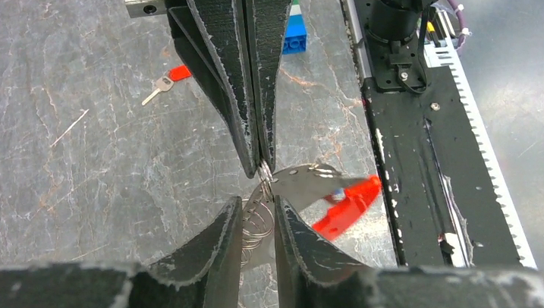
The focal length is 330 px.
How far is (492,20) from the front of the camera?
471 mm

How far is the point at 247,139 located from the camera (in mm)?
133

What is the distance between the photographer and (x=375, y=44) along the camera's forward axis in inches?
17.70

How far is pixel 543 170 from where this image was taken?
373 mm

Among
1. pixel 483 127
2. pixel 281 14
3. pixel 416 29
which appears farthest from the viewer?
pixel 416 29

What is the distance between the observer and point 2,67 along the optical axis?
18.99 inches

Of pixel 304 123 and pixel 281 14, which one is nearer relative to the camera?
pixel 281 14

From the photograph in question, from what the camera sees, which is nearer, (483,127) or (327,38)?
(483,127)

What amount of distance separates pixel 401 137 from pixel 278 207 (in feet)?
1.033

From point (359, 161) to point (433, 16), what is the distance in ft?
0.840

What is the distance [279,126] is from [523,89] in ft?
1.010

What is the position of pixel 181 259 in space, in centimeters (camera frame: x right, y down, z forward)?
(-2.2, 2.6, 7.8)

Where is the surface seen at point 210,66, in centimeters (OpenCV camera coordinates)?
(-2.6, -3.7, 13.8)

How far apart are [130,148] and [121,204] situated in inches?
2.92

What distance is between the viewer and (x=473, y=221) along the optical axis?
1.151ft

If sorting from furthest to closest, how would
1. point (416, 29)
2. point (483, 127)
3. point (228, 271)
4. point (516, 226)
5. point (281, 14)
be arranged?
point (416, 29) > point (483, 127) > point (516, 226) > point (281, 14) > point (228, 271)

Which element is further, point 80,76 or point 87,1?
point 87,1

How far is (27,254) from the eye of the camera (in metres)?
0.359

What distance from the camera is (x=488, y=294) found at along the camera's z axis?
3.2 centimetres

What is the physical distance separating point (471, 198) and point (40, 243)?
0.487 meters

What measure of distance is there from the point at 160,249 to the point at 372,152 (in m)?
0.268

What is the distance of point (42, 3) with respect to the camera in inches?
21.25

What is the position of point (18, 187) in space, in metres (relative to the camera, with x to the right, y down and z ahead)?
(-0.317, 0.042, 0.395)
